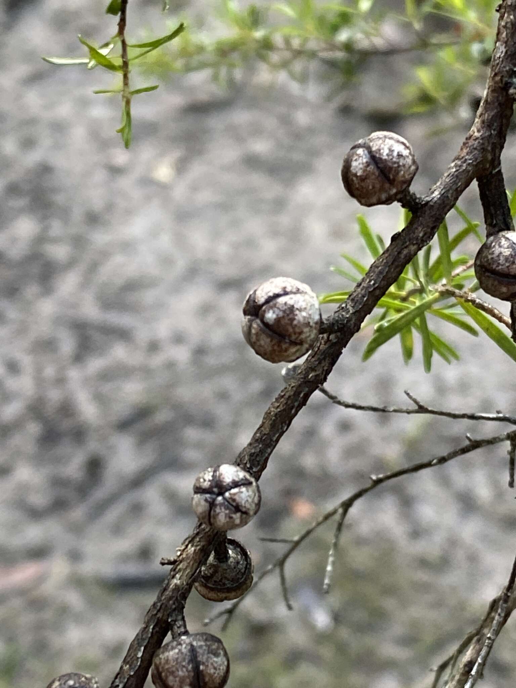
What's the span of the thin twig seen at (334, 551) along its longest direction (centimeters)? 1.2 cm
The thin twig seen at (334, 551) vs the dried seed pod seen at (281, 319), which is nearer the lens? The dried seed pod
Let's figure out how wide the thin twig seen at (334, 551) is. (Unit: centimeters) 0.1 cm
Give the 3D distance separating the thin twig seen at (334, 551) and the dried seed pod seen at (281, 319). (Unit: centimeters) 5.0 cm
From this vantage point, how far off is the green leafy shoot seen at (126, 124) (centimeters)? 12.1 cm
